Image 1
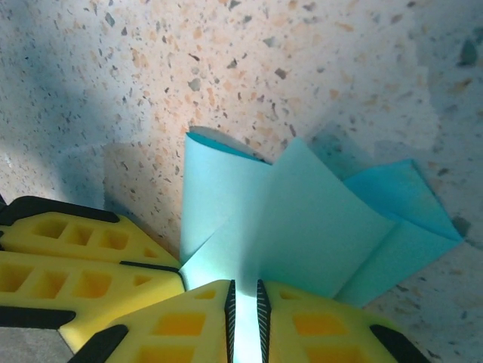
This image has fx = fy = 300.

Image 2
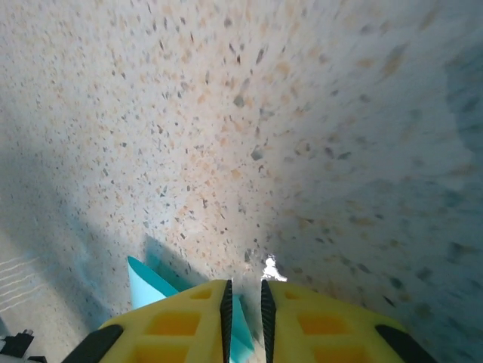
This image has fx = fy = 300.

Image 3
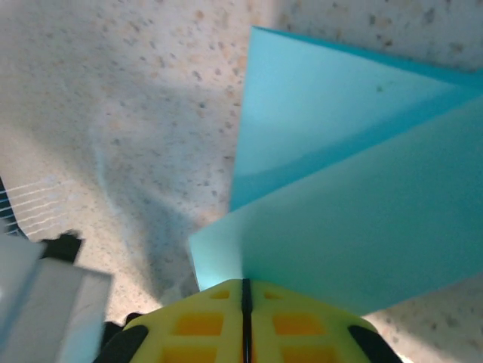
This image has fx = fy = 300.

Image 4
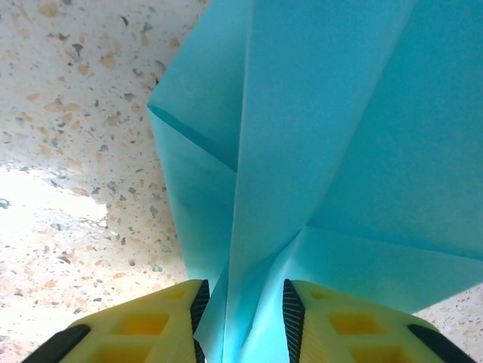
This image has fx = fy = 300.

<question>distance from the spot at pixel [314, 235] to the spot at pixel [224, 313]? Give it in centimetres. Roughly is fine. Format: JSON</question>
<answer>{"estimate_cm": 4}</answer>
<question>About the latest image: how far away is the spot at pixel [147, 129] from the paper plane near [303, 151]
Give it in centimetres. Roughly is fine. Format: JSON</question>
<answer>{"estimate_cm": 5}</answer>
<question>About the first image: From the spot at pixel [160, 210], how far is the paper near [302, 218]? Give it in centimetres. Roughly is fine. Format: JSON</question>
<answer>{"estimate_cm": 6}</answer>
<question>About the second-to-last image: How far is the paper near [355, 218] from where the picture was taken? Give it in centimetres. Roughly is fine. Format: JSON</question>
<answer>{"estimate_cm": 7}</answer>
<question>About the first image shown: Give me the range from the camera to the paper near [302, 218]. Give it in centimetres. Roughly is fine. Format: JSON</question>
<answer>{"estimate_cm": 7}</answer>
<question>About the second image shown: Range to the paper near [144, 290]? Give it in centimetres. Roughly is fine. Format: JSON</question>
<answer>{"estimate_cm": 13}</answer>
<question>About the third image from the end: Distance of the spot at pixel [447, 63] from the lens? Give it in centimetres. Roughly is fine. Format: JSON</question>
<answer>{"estimate_cm": 6}</answer>
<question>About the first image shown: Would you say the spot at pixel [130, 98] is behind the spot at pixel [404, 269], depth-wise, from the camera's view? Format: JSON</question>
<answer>{"estimate": true}</answer>
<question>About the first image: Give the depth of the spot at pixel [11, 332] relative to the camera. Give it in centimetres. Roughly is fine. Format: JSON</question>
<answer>{"estimate_cm": 8}</answer>
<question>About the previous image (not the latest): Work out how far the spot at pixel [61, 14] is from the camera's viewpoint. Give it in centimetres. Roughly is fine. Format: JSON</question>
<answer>{"estimate_cm": 17}</answer>
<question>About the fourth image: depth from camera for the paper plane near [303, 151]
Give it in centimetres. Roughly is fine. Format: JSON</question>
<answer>{"estimate_cm": 10}</answer>
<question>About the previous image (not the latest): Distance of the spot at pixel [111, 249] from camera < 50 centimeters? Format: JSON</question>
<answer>{"estimate": true}</answer>
